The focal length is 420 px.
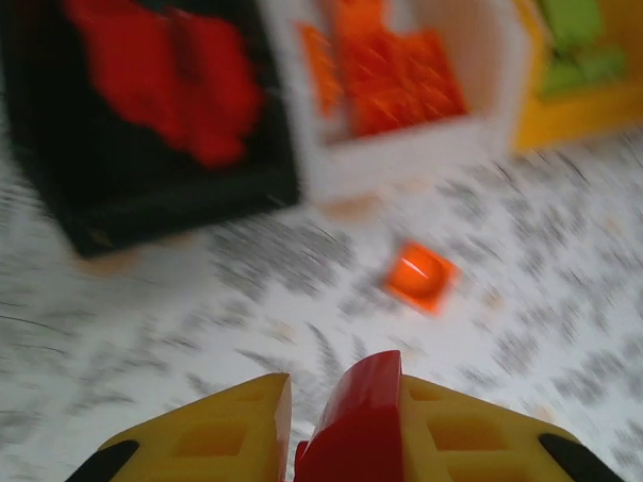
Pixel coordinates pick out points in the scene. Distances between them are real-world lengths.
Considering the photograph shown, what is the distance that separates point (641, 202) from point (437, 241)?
0.478 ft

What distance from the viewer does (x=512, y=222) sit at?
10.32 inches

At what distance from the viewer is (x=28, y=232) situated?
243 mm

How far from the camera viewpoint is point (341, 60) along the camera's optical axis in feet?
0.840

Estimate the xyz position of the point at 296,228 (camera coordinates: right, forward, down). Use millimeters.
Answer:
(-15, 253, -8)

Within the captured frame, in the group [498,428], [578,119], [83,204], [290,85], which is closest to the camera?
[498,428]

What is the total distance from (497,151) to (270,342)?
16.9cm

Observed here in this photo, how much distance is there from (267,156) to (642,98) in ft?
0.737

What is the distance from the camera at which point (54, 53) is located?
0.225 meters

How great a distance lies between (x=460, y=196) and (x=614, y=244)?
0.350ft

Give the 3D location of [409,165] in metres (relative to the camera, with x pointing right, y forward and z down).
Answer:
(0.048, 0.227, -0.042)

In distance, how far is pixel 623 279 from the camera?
0.259 meters

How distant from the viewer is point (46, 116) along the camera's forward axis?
19.8cm

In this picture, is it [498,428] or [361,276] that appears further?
[361,276]

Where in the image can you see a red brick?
(359,433)

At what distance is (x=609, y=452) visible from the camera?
0.777 feet

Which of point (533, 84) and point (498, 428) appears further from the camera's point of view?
point (533, 84)

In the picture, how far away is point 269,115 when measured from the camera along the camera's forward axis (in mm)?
192
